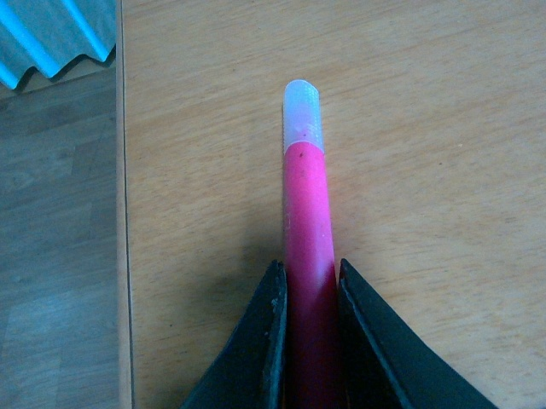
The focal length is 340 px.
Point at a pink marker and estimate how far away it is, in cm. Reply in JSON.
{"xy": [316, 387], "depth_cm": 7.8}
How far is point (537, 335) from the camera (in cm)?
9.4
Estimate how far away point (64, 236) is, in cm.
77.9
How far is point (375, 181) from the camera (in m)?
0.13
